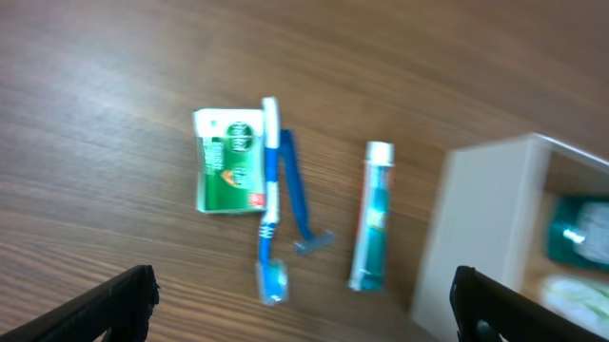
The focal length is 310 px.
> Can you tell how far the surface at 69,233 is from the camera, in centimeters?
25.1
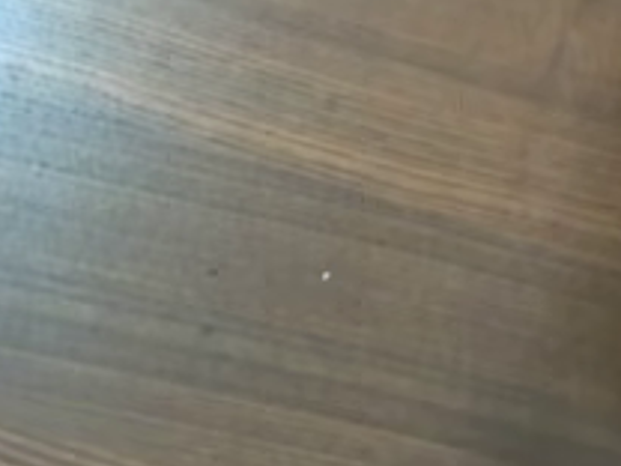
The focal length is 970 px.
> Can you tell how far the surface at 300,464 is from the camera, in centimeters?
36.2
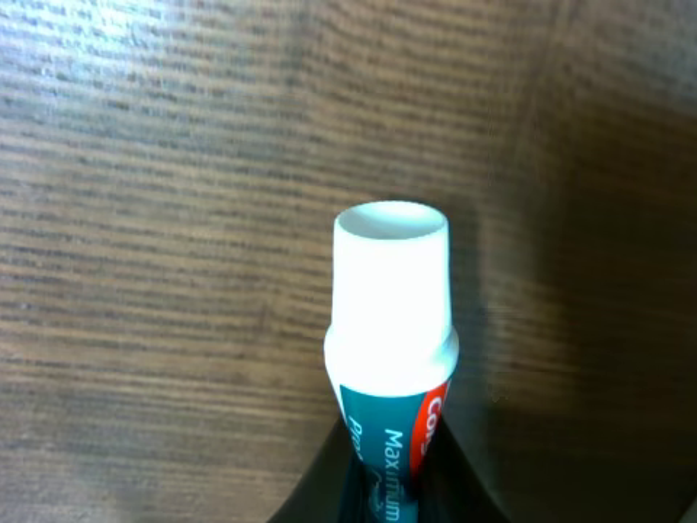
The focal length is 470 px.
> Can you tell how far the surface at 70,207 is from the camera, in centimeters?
8.2
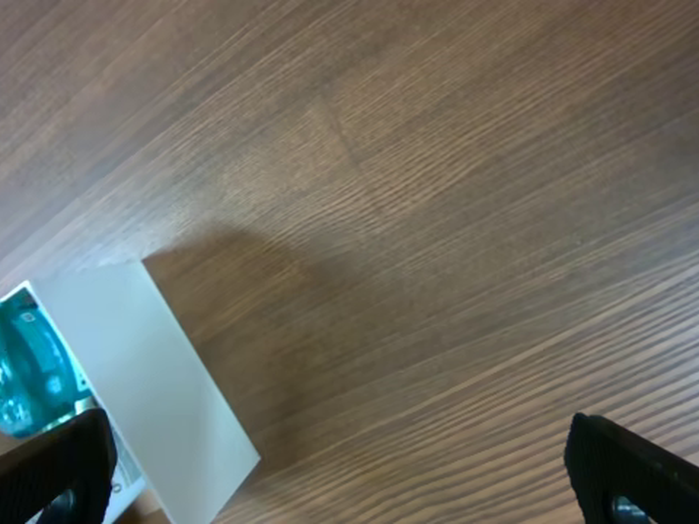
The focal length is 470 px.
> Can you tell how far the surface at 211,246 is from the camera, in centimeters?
36.0
